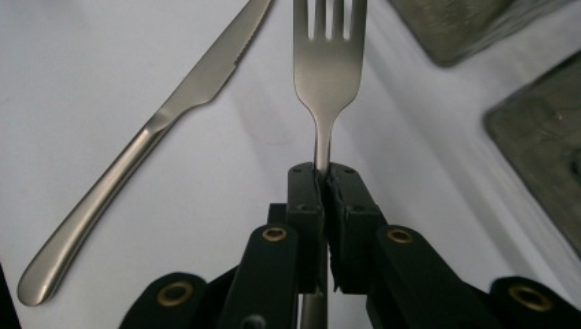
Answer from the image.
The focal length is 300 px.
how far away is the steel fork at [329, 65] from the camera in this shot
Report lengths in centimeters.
8.5cm
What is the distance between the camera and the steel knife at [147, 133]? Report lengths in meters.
0.161m
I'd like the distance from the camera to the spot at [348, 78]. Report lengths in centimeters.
8.6cm
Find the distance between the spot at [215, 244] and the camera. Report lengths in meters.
0.152m
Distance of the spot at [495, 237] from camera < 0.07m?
No
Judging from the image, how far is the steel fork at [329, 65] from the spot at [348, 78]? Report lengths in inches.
0.3in
